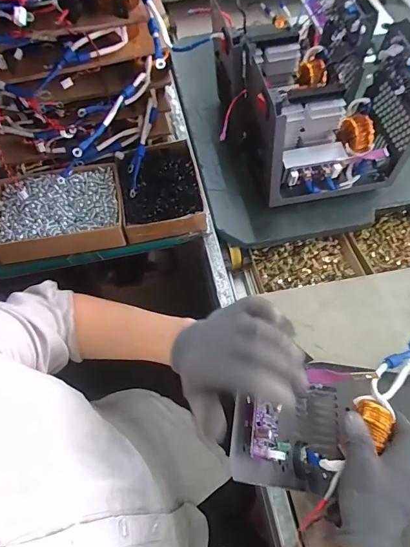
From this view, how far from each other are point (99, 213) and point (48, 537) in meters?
0.443

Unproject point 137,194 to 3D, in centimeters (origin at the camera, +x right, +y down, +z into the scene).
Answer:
(-11.3, -13.0, 58.7)

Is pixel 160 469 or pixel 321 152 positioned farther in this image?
pixel 321 152

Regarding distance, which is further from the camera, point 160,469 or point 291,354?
point 160,469

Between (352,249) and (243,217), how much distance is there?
0.197 metres

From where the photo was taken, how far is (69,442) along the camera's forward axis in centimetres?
30.6

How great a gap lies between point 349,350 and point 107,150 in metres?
0.493

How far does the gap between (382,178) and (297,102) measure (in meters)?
0.191

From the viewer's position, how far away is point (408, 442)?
1.221 ft

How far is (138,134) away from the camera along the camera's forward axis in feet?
2.014

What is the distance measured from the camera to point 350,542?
32.5cm

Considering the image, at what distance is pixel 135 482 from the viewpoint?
37.1 centimetres

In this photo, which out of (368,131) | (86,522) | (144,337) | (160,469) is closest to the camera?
(86,522)

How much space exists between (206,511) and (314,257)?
1.380 ft

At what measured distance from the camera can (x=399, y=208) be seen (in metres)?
0.633

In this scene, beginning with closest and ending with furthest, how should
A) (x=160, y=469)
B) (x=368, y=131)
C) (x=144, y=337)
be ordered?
1. (x=144, y=337)
2. (x=160, y=469)
3. (x=368, y=131)

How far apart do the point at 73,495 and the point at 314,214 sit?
0.518m

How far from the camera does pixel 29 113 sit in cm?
52.4

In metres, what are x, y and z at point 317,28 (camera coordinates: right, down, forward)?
(0.213, -0.464, 0.706)

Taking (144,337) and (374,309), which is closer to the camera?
(144,337)

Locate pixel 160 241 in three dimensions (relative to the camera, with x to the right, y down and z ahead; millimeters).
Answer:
(-75, -52, 596)

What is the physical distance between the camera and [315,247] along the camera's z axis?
616mm

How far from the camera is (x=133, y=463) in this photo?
1.266ft
